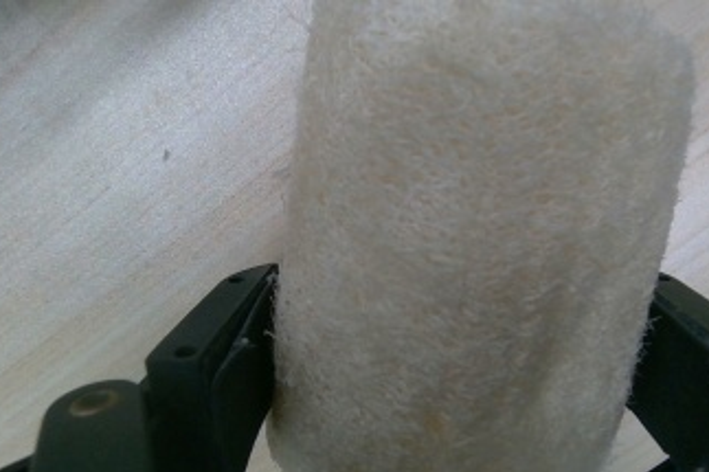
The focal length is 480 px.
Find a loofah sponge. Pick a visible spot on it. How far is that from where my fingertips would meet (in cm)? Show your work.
Where the fingertips would meet: at (438, 295), depth ~ 11.4 cm
Loofah sponge: at (492, 132), depth ~ 5.6 cm
Forward = object depth - fingertip depth = 5.6 - 11.4 = -5.8 cm
Right of the fingertips ~ 0.2 cm
Down from the fingertips ~ -2.3 cm
Total distance = sqrt(forward**2 + right**2 + down**2) = sqrt((-5.8)**2 + 0.2**2 + (-2.3)**2) = 6.2 cm
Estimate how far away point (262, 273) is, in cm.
10.0
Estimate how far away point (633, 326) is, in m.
0.07
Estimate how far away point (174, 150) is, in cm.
10.5
